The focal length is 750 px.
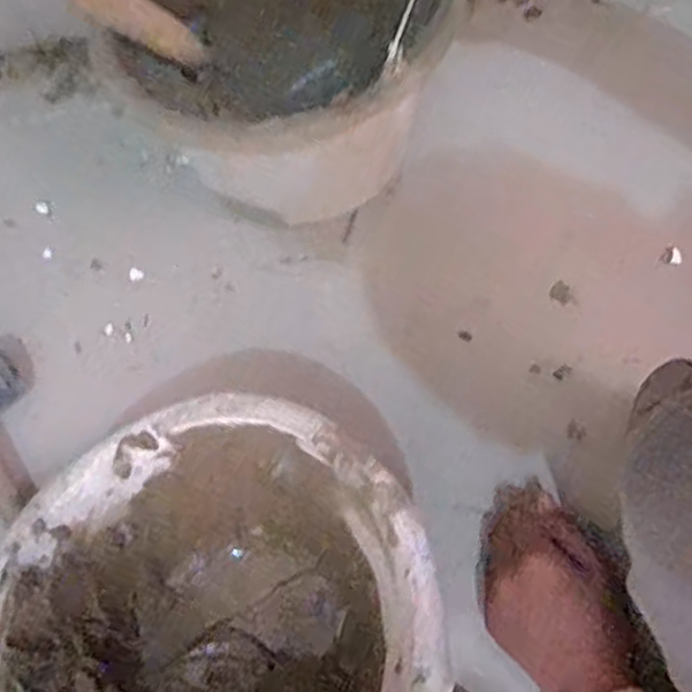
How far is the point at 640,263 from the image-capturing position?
67.9 centimetres

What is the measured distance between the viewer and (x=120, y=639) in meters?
0.488

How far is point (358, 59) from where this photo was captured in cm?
66.6

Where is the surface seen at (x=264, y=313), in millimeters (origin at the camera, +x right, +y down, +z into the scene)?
(-73, -30, 654)

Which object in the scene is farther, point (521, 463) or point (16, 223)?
point (16, 223)

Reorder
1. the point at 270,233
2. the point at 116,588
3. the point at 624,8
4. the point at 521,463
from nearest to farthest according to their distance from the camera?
the point at 116,588 < the point at 521,463 < the point at 270,233 < the point at 624,8

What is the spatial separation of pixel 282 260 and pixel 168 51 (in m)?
0.203

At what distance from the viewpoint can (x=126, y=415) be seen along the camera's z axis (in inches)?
23.84

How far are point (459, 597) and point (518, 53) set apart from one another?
525 millimetres

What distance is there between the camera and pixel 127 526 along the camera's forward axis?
477 mm

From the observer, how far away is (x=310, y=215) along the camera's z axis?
679mm

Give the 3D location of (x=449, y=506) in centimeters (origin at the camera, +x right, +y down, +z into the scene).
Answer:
(7.8, 12.1, 58.1)

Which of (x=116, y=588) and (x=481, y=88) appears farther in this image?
(x=481, y=88)

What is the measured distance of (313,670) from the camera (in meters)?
0.512

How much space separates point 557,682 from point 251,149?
397mm

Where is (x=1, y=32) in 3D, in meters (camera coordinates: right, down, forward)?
(-0.365, -0.332, 0.762)

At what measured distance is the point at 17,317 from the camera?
658mm

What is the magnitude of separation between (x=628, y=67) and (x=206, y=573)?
0.625m

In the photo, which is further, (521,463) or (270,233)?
(270,233)

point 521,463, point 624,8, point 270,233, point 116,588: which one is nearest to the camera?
point 116,588

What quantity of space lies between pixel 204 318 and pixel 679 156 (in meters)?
0.477

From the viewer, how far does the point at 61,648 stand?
1.438 feet

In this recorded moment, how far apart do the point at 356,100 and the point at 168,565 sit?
0.354m
